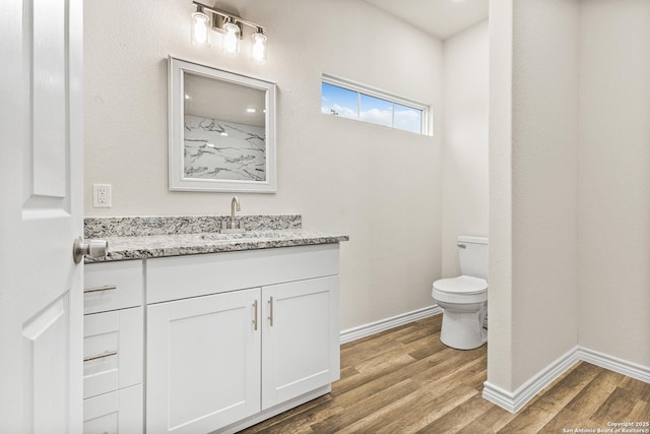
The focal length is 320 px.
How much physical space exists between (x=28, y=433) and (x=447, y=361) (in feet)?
7.08

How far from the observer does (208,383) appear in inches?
52.4

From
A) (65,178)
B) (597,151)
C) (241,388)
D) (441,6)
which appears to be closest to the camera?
(65,178)

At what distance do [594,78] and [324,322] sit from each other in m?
2.32

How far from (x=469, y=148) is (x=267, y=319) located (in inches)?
91.6

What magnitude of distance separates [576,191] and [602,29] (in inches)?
40.8

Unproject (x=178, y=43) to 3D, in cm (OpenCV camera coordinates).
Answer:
(-80, -95, 174)

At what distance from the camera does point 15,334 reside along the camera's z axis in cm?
44

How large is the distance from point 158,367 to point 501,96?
1.99 meters

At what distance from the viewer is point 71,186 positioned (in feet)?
2.29

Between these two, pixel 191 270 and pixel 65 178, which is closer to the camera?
pixel 65 178

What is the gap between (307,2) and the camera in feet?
7.16

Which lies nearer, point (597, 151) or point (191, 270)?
point (191, 270)

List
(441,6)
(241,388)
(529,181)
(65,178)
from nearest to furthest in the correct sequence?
(65,178), (241,388), (529,181), (441,6)

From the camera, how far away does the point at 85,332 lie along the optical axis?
1086 mm

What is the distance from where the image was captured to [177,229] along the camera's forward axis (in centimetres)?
174

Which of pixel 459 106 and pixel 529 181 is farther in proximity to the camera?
pixel 459 106

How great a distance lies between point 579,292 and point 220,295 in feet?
7.65

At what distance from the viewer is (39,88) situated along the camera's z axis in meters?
0.53

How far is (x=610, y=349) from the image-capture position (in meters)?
2.04

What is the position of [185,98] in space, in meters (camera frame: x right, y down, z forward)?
(-0.77, -0.66, 1.76)

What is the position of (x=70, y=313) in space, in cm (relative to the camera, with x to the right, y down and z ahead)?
(-55, 21, 68)

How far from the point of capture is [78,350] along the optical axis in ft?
2.40
